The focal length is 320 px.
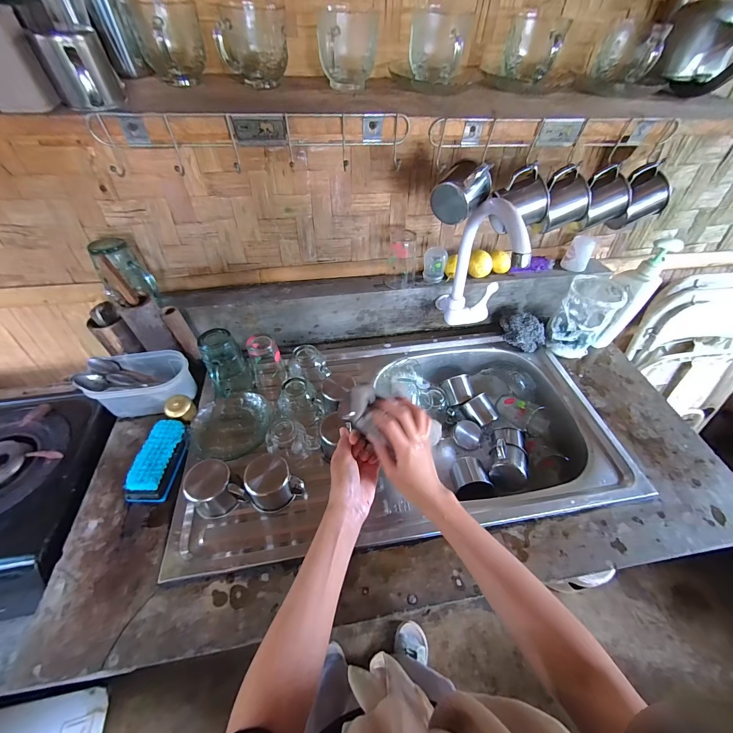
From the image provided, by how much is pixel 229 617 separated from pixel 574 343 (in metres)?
0.777

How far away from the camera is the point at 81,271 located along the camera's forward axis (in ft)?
2.025

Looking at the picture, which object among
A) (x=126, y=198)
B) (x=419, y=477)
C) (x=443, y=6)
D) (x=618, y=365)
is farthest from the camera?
(x=618, y=365)

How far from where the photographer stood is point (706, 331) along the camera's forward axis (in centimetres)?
101.9

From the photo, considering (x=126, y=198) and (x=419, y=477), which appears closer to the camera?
(x=419, y=477)

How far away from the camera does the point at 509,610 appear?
327 millimetres

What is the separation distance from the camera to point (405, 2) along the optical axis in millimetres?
463

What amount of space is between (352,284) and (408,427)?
0.400 meters

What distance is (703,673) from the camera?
101.7cm

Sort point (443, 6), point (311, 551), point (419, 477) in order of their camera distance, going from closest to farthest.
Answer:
point (311, 551) < point (419, 477) < point (443, 6)

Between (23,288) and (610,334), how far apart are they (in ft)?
3.995

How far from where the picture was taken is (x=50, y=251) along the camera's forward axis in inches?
23.00

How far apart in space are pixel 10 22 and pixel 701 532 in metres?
1.029

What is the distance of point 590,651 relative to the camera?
0.284 metres

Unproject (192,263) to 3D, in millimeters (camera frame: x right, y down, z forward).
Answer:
(-357, -211, 650)

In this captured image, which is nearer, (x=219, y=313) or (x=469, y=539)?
(x=469, y=539)

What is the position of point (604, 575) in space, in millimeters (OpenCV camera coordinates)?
(773, 679, 1029)

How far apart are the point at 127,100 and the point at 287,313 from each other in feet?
1.250

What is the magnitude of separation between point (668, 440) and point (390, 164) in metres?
0.723

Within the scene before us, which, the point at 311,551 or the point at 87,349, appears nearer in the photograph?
the point at 311,551

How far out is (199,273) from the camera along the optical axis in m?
0.664

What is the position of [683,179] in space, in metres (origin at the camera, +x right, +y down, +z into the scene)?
(0.713, -0.421, 0.713)

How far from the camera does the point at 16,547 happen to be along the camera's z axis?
1.530 feet
